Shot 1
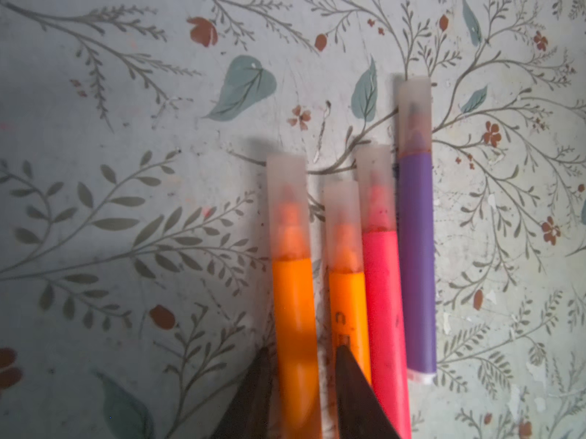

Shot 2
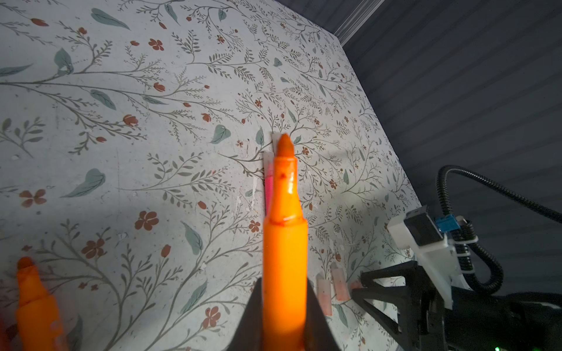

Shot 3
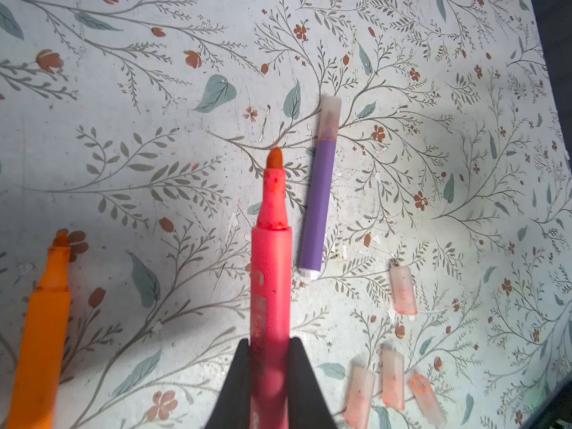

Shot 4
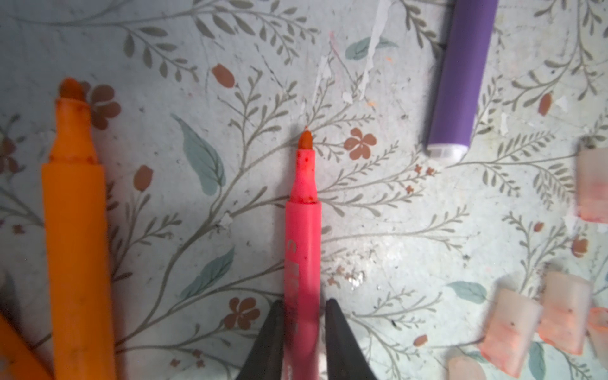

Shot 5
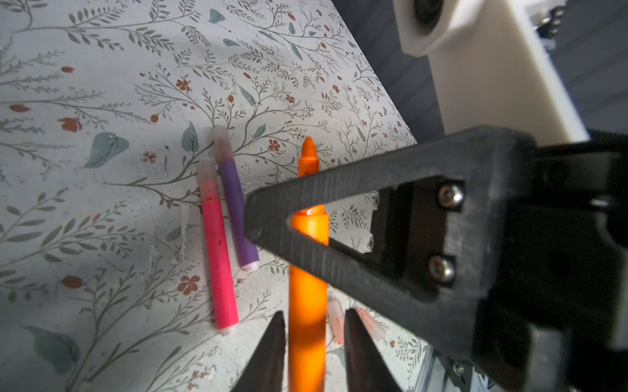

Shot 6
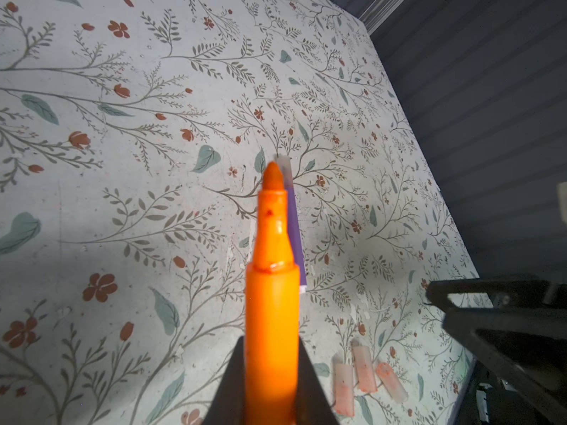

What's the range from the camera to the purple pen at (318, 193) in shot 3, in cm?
Maybe 17.9 centimeters.

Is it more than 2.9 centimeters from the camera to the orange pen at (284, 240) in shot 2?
Yes.

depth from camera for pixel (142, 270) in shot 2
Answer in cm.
About 15.5 centimeters.

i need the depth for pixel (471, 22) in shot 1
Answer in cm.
About 14.7 centimeters from the camera.

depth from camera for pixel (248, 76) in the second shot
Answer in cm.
About 32.1 centimeters from the camera.

